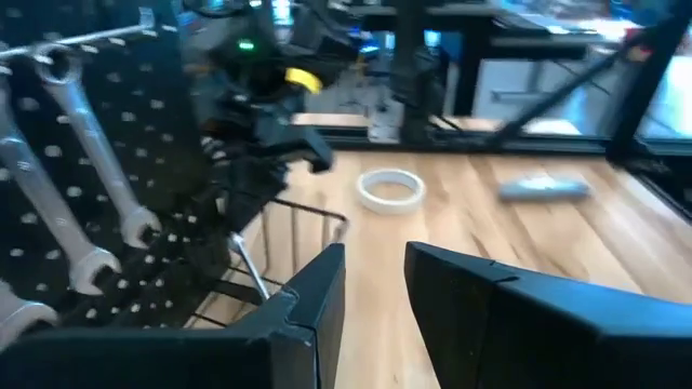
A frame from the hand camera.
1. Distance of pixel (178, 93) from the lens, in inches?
Close to 10.1 in.
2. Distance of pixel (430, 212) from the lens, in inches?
Depth: 19.7 in.
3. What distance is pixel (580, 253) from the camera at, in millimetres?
Close to 432 mm.
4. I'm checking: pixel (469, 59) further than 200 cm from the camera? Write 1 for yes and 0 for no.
0
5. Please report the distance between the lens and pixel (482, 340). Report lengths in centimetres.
Roughly 6.6 cm from the viewpoint.
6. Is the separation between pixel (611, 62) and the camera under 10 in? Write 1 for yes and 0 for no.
0
